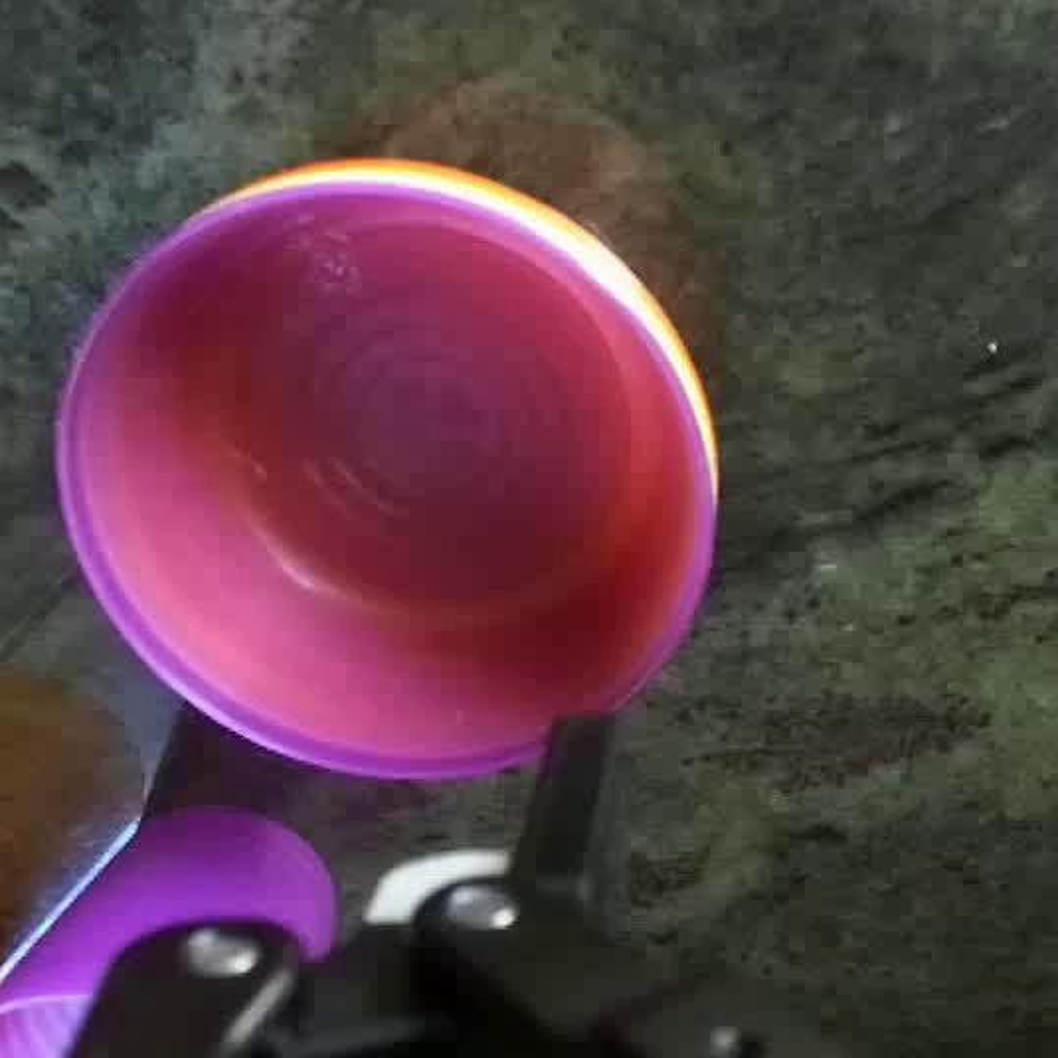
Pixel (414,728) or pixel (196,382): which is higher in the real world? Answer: pixel (414,728)
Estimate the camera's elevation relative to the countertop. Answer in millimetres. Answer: 309 mm
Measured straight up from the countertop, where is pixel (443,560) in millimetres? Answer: 17 mm
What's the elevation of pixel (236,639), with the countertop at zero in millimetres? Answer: 51 mm
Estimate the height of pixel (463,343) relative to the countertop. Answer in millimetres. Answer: 18 mm
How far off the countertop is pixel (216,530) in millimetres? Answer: 34 mm
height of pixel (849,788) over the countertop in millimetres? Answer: 0 mm
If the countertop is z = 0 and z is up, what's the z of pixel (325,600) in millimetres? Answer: 24 mm
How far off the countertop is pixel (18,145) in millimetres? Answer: 0 mm
